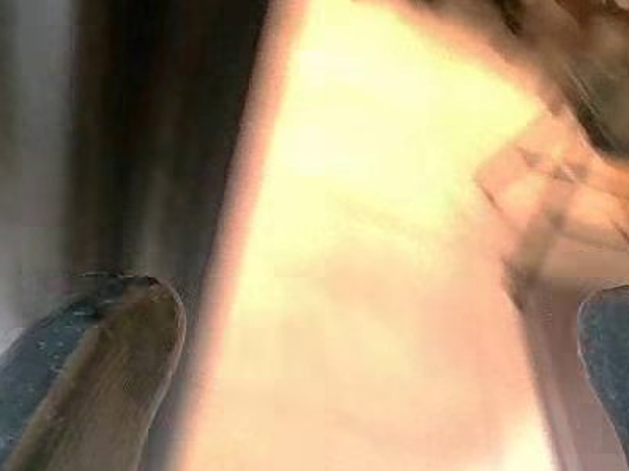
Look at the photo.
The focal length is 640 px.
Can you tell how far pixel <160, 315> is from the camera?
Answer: 9.5 cm
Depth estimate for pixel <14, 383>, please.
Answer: 6.6 cm
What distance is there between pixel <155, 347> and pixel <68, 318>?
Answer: 1.9 cm
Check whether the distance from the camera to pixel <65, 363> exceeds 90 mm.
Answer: nope
